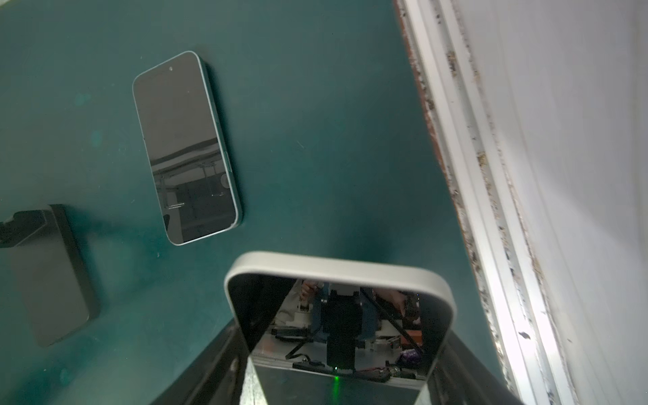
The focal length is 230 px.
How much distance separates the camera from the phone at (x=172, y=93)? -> It's roughly 19.7 cm from the lens.
